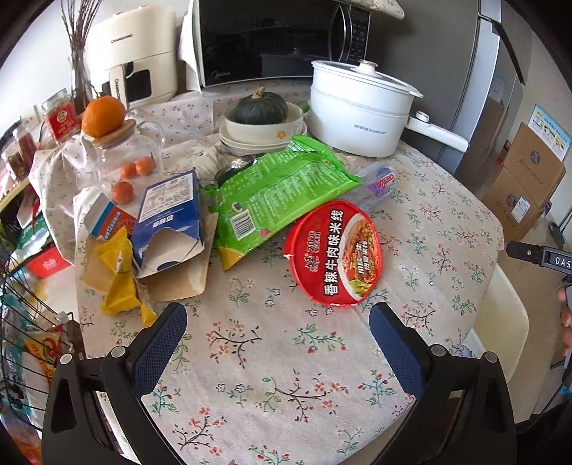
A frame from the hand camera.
Q: Depth of the green snack bag at column 275, row 190 from the viewer, in centimeters? Number only.
A: 24.6
Q: Depth of point column 174, row 159 from the viewer, in centimeters? Number only.
A: 38.5
Q: Depth of the white electric pot at column 358, row 111 from the viewer, in centimeters? Number only.
A: 32.9
Q: Depth of the torn blue carton at column 168, row 218 from the viewer, in centimeters? Number only.
A: 22.1
Q: Depth of the red noodle bowl lid at column 334, row 254 from the viewer, in centimeters? Number only.
A: 22.7
Q: Depth of the dark squash at column 261, row 111 from the viewer, in centimeters? Number only.
A: 32.9
Q: Could you estimate how far point column 202, row 221 is from the camera, in centimeters? Number only.
A: 26.1
